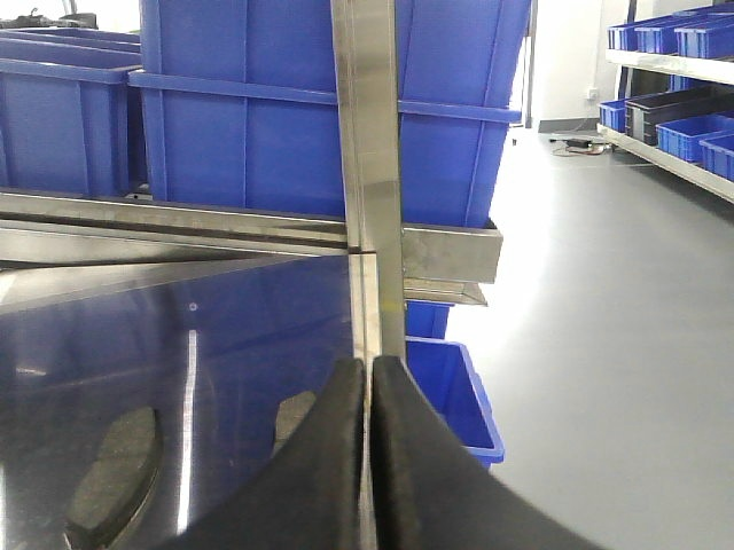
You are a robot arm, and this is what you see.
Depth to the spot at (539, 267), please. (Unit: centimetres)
270.0 cm

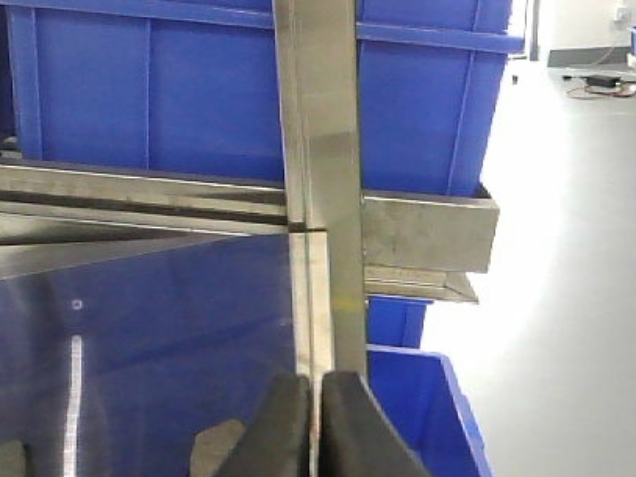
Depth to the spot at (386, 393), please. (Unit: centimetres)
134.3 cm

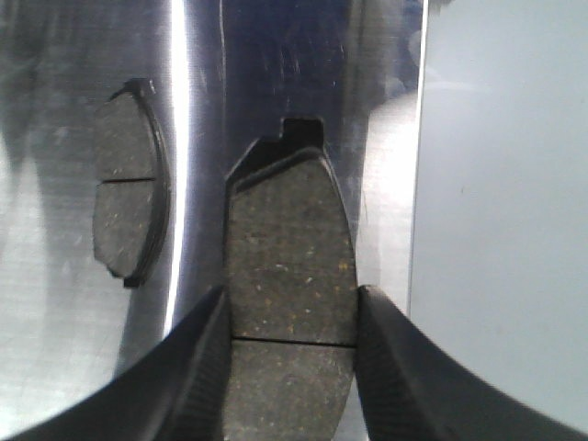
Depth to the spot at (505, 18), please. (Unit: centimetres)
90.9 cm

